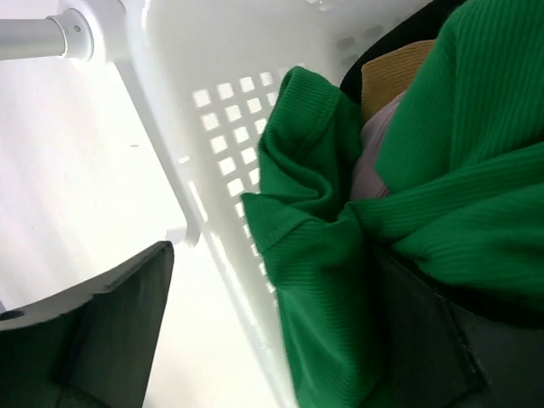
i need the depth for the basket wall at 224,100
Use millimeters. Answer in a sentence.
The basket wall at 224,100 sits 254 millimeters from the camera.
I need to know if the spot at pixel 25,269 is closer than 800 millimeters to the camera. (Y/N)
Y
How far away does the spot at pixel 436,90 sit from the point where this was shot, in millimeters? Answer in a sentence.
The camera sees the spot at pixel 436,90 at a depth of 90 millimeters.
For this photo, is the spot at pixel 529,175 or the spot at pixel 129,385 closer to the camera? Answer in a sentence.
Looking at the spot at pixel 529,175 and the spot at pixel 129,385, what sits nearer the lens is the spot at pixel 529,175.
